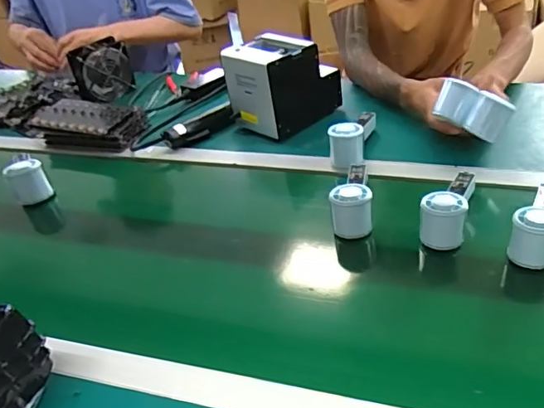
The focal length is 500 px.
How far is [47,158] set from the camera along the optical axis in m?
1.126

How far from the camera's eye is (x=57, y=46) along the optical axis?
134.2 cm

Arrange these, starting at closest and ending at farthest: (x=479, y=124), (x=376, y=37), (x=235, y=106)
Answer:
(x=479, y=124), (x=235, y=106), (x=376, y=37)

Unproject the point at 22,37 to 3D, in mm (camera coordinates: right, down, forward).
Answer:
(-589, -398, 1353)

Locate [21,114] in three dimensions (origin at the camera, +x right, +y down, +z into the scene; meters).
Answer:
(-0.532, -0.189, 1.199)

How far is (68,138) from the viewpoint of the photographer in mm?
1095

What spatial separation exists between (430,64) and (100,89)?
30.05 inches

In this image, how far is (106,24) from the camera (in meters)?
1.394

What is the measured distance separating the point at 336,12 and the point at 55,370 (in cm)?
88.0

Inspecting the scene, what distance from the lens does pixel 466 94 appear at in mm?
721

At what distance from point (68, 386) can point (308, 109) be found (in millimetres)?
618

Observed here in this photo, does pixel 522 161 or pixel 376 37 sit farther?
pixel 376 37

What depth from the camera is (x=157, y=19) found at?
4.719 ft

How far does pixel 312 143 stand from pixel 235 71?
18.8 cm

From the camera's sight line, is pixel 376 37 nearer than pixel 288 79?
No

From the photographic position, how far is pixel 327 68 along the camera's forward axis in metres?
0.972

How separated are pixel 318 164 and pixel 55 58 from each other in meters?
0.817

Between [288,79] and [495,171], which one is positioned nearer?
[495,171]

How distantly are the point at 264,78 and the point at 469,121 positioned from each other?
357mm

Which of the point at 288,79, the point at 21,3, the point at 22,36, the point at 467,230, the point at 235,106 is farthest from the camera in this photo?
the point at 21,3

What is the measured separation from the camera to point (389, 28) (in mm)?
1095

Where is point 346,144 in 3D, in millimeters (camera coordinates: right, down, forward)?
(125, -95, 807)

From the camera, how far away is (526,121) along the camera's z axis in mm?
836
